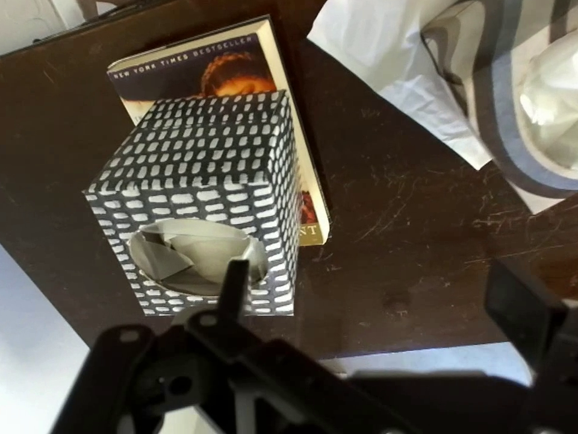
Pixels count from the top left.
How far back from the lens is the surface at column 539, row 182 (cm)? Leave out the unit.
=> 27.6
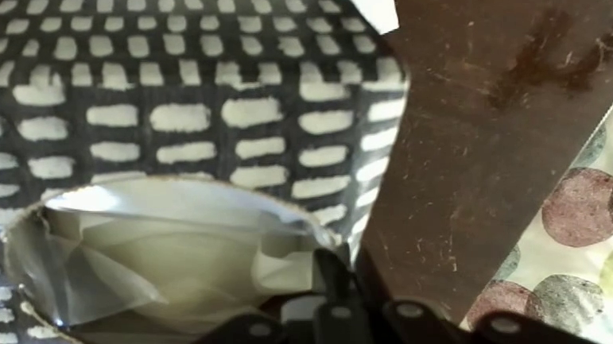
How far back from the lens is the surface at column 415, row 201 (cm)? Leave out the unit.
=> 46.2
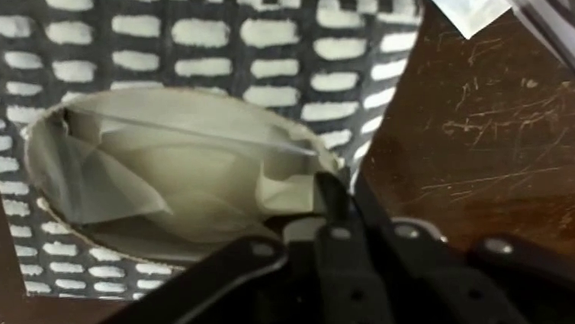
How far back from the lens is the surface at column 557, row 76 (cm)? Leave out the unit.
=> 36.5
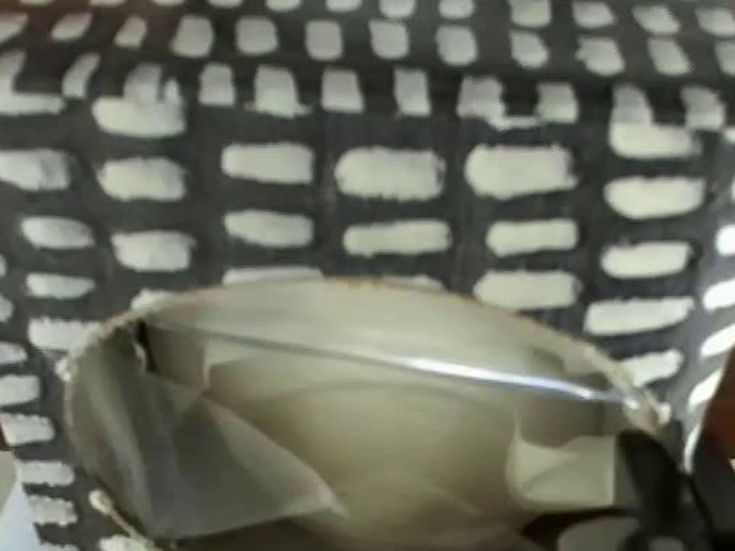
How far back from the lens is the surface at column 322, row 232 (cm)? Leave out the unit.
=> 13.5
